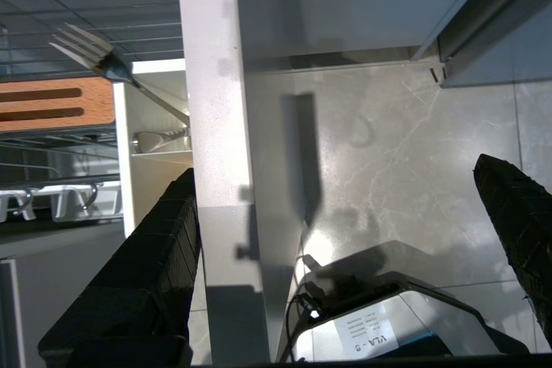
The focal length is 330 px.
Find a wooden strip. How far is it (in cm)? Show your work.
Pixel: (48, 102)
Endpoints: (50, 80), (53, 128)
Apparent size = sqrt((53 - 50)^2 + (128 - 80)^2) = 48 px
True size: about 4.1 cm
Distance from the camera = focal length * true size / apparent size = 330 * 4.1 / 48 = 28.2 cm
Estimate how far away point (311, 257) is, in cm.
86.4
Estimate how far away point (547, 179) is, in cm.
85.9
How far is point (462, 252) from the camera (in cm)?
86.4
